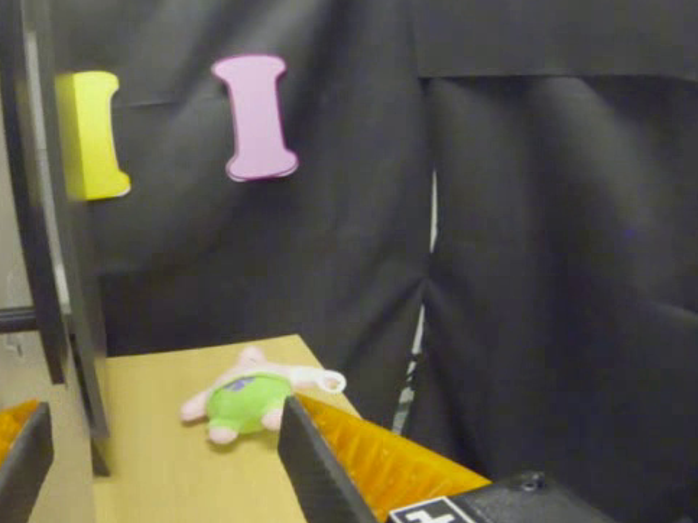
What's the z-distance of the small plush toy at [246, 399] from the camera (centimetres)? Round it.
62 cm from the camera.

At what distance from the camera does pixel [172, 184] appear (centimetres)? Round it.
Roughly 89 cm.

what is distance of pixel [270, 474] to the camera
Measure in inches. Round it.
Maybe 23 in.

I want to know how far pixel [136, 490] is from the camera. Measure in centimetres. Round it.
Pixel [136, 490] sits about 51 cm away.

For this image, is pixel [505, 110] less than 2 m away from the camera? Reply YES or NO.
YES

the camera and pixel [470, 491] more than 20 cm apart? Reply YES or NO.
NO

